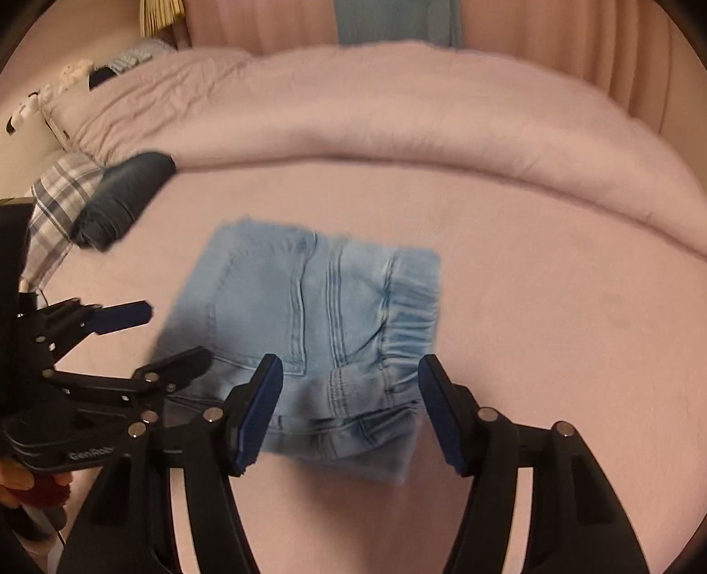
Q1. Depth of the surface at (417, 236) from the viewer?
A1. 10.5 inches.

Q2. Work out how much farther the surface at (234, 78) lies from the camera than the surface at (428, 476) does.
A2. 21.0 inches.

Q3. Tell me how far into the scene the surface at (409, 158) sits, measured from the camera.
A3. 12.6 inches.

